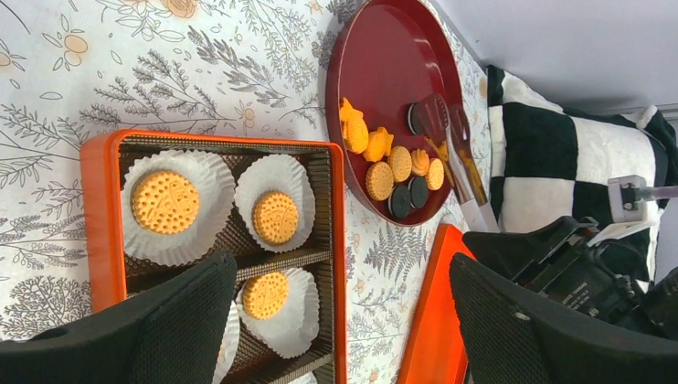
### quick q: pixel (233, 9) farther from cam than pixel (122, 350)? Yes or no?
Yes.

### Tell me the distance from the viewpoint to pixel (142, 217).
281 millimetres.

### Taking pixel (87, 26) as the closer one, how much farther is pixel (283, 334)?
116 millimetres.

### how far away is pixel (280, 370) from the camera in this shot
352 millimetres.

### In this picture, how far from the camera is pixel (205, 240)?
309 millimetres.

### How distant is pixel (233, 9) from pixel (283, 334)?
306 millimetres.

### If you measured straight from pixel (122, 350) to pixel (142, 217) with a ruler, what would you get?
230 millimetres.

